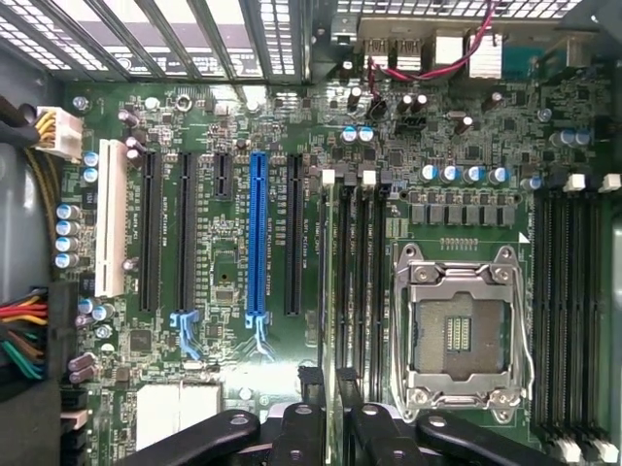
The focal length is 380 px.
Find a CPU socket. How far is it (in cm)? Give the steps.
Location: (461, 354)
Edges: (460, 408), (463, 262)
Size in pixels = √((463 - 460)² + (408 - 262)²) = 146 px
Physical size ≈ 8.3 cm
Distance from the camera = focal length × physical size / size in pixels = 380 × 8.3 / 146 = 21.6 cm
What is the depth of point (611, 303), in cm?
22.3
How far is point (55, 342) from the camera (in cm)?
20.1
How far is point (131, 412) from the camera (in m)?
0.219
